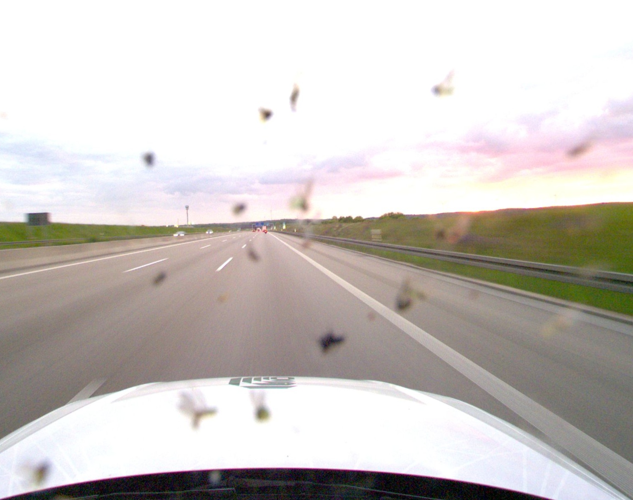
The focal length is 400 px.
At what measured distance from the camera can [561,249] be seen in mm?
12614

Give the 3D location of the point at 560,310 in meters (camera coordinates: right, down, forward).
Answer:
(4.13, 1.00, 7.81)

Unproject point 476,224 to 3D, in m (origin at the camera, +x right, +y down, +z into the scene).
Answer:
(6.98, -1.17, 19.40)

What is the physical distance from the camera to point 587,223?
13.1m

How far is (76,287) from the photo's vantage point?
10.1m

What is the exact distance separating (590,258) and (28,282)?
50.7ft

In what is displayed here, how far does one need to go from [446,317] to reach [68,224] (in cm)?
7748

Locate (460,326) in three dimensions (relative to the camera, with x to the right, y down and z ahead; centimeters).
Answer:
(207, 111, 648)

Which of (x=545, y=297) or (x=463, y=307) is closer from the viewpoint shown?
(x=463, y=307)

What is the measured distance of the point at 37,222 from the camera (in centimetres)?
5118

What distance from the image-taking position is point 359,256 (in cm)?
2111

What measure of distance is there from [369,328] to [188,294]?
468 cm

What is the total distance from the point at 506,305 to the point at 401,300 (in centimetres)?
185

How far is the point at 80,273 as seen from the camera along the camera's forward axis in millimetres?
13544

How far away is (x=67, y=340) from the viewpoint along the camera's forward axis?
5233mm

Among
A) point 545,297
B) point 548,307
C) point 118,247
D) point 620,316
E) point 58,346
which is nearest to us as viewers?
point 58,346

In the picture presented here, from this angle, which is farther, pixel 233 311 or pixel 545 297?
pixel 545 297

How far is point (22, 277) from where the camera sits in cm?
1240

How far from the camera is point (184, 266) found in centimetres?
1618

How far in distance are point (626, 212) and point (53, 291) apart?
608 inches

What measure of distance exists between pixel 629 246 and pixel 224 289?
9.80 metres

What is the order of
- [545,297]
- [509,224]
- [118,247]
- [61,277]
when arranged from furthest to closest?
1. [118,247]
2. [509,224]
3. [61,277]
4. [545,297]

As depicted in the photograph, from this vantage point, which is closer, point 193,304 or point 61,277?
point 193,304
